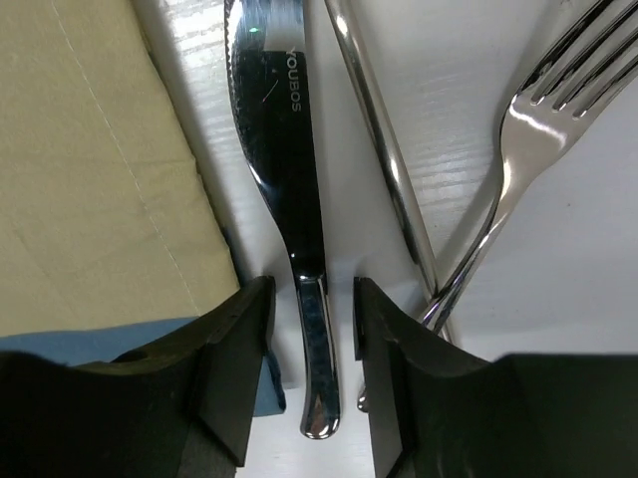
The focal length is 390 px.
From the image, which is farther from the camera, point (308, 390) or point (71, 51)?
point (308, 390)

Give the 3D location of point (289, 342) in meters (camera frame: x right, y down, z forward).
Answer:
(-0.016, 0.045, 0.167)

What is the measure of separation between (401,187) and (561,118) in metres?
0.049

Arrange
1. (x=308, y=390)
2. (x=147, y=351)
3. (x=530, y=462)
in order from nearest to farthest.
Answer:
(x=530, y=462)
(x=147, y=351)
(x=308, y=390)

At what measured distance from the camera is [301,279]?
14.4 cm

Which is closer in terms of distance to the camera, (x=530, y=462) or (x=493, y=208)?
(x=530, y=462)

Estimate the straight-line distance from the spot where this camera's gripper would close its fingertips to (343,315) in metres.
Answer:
0.019

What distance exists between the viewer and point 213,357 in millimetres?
79

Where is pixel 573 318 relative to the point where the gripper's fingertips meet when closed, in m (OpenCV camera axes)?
(0.104, 0.014, 0.005)

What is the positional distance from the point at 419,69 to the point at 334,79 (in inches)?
0.91

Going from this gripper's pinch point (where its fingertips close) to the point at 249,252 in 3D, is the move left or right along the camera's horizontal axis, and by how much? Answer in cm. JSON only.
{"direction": "left", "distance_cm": 2.2}

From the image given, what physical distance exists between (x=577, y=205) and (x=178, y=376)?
12.8 centimetres

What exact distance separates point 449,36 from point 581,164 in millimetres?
59

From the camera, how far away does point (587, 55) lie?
10.2 cm

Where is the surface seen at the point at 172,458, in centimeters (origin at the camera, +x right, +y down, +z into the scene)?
(-2.6, 3.8, 6.5)

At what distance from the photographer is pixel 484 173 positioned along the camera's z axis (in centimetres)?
12.2

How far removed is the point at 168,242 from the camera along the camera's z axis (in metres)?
0.137

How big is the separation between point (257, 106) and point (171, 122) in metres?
0.026

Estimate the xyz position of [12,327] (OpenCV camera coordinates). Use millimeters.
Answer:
(-131, 38, 161)

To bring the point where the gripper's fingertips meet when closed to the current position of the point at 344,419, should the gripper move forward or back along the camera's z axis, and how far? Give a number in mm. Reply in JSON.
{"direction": "forward", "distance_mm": 48}

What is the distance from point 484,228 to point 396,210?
0.030m

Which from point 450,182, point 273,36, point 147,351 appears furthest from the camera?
point 450,182

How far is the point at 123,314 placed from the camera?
0.155 metres

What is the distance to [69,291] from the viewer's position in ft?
0.491

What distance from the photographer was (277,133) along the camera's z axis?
115 millimetres

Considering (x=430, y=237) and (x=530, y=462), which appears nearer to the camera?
(x=530, y=462)

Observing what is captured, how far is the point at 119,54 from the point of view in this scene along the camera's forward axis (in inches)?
4.08
